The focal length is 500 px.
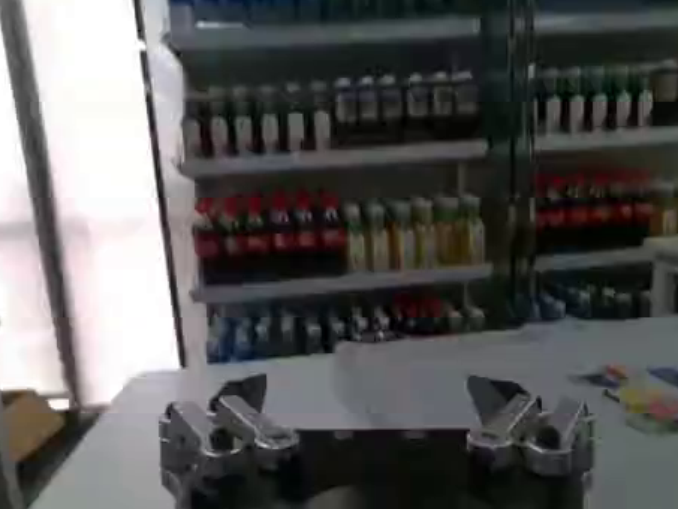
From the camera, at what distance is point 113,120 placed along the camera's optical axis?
1.928m

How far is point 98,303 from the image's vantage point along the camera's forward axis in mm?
2023

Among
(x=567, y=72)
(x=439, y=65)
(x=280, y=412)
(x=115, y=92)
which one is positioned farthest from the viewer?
(x=115, y=92)

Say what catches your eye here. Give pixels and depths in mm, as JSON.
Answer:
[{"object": "shirt", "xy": [563, 375], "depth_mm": 583}]

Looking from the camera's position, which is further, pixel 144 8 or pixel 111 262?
pixel 111 262

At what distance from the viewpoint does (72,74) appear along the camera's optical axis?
1.892 meters

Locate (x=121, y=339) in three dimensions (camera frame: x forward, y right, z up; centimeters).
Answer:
(205.2, -90.6, -35.4)

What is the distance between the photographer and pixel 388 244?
1.467 meters

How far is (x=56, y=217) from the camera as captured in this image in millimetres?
1950

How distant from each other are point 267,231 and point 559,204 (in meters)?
0.885

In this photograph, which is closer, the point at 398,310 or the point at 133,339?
the point at 398,310

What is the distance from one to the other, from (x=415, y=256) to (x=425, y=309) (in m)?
0.172

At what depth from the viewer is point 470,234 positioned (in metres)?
1.476

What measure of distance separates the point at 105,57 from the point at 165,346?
1.165 metres

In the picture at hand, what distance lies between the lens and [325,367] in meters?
0.655

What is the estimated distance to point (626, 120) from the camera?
1.512 meters

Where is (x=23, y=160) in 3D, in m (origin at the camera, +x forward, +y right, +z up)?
(1.914, -1.227, 0.362)

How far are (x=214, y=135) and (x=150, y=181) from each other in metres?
0.698
